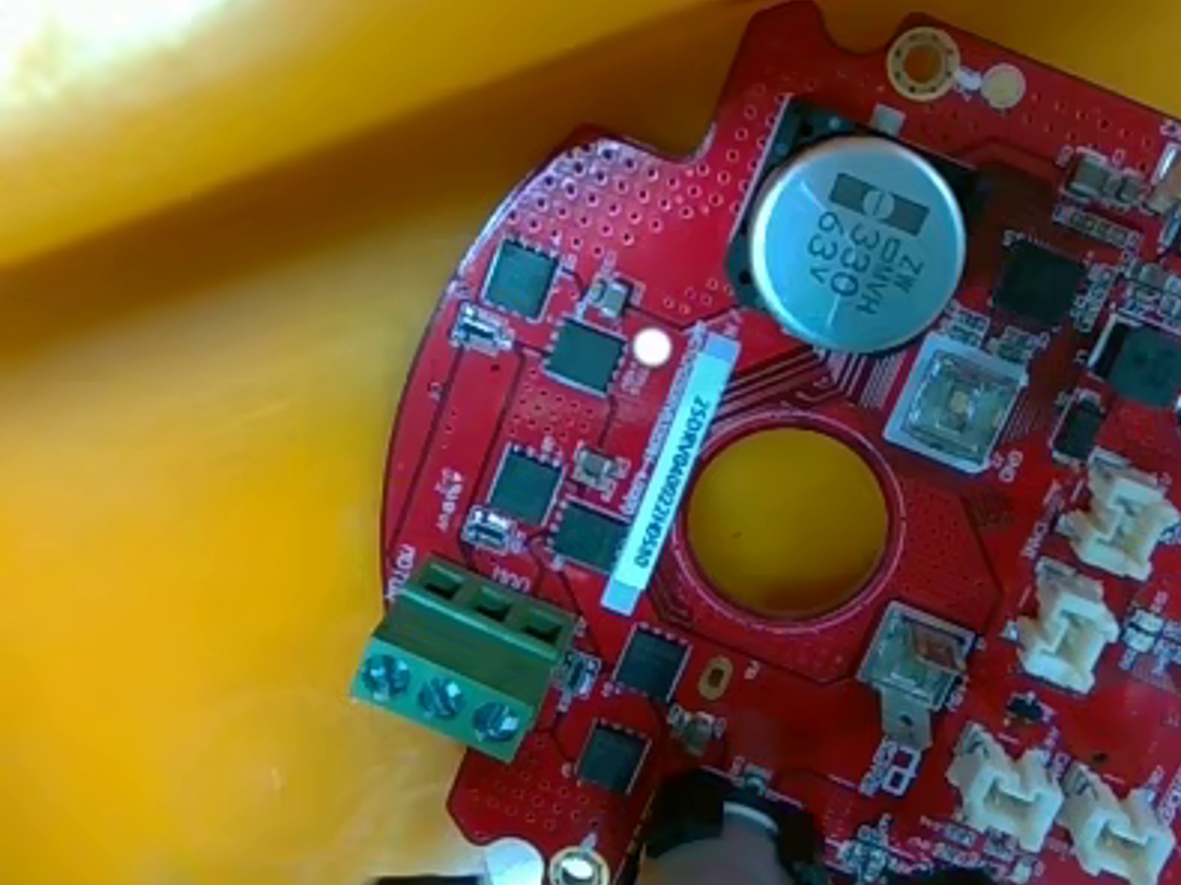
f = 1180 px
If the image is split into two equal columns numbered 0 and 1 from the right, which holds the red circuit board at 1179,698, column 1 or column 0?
column 0
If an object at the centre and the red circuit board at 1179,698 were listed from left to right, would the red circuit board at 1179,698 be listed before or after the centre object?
after
